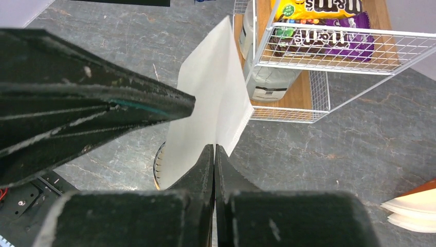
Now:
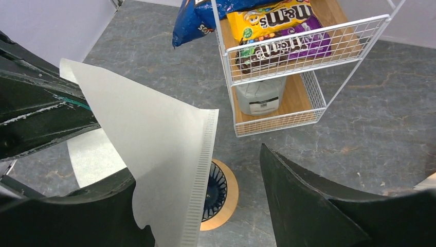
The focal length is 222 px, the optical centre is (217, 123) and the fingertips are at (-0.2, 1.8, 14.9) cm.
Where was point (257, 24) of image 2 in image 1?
[301, 4]
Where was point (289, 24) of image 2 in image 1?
[336, 15]
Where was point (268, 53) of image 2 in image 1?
[307, 41]
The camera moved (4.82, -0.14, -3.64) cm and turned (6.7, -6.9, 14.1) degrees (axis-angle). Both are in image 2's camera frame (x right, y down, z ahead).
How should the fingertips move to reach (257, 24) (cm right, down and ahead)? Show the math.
Match in image 1: (301, 4)
Lens distortion: small
Without the rotation = (301, 4) rotated by (-6.7, 6.9, -14.1) degrees = (298, 12)
Parallax in x = 298 - 257 = 41 px
Pixels from centre = 298 - 217 = 81 px
Depth = (focal length * move right - pixels from centre * move ahead) / parallax = (222 * 4.82 - 81 * (-3.64)) / 41 = (1070.04 - (-294.84)) / 41 = 1364.88 / 41 = 33.3 cm
Right of the camera = (x - centre x) * depth / focal length = (257 - 217) * 33.3 / 222 = 6.0 cm
Down from the camera = (y - centre y) * depth / focal length = (24 - 123) * 33.3 / 222 = -14.8 cm
Offset = (right, down, depth) - fingertips = (6.0, -14.8, 33.3) - (-0.2, 1.8, 14.9) = (6.2, -16.6, 18.4) cm
Between the fingers? no
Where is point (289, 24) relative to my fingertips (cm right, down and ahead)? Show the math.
Match in image 1: (336, 15)
Lens distortion: small
Without the rotation = (336, 15) rotated by (-6.7, 6.9, -14.1) degrees = (336, 11)
Parallax in x = 336 - 289 = 47 px
Pixels from centre = 336 - 217 = 119 px
Depth = (focal length * move right - pixels from centre * move ahead) / parallax = (222 * 4.82 - 119 * (-3.64)) / 47 = (1070.04 - (-433.16)) / 47 = 1503.2 / 47 = 32.0 cm
Right of the camera ~ 10.5 cm
Down from the camera ~ -14.4 cm
Offset = (right, down, depth) - fingertips = (10.5, -14.4, 32.0) - (-0.2, 1.8, 14.9) = (10.7, -16.2, 17.1) cm
Between the fingers? no
